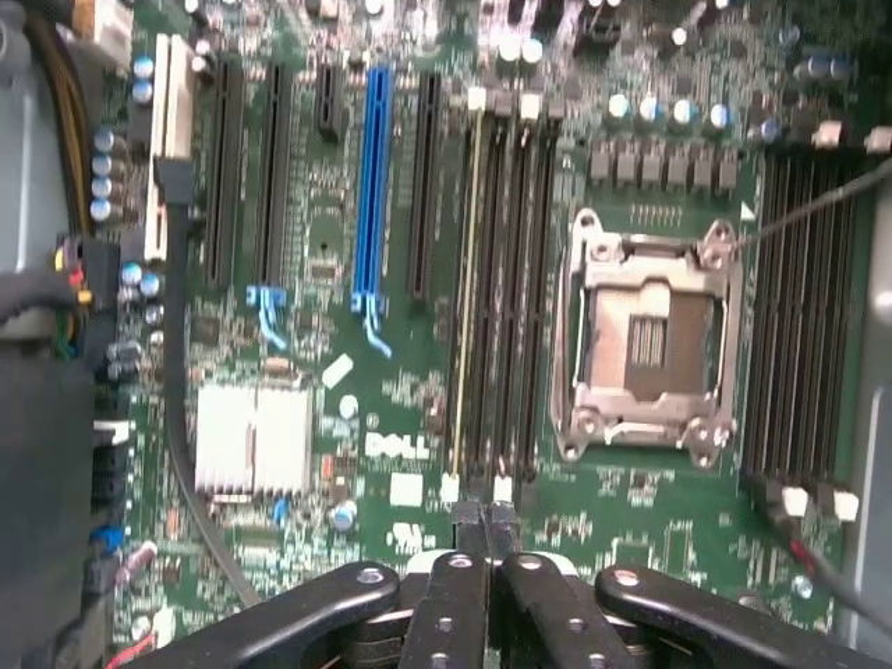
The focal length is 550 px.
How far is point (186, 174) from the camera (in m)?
0.208
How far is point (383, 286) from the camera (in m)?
0.228
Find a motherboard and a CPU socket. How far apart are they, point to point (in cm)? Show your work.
Motherboard: pixel (481, 279), depth ≈ 22.4 cm
CPU socket: pixel (648, 305), depth ≈ 22.5 cm
Gap in the image plane ≈ 7.0 cm
Depth gap = 22.5 - 22.4 = 0.1 cm
Total distance = sqrt(gap in the image plane^2 + depth gap^2) = sqrt(7.0^2 + 0.1^2) = 7.0 cm
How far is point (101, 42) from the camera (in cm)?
20.4
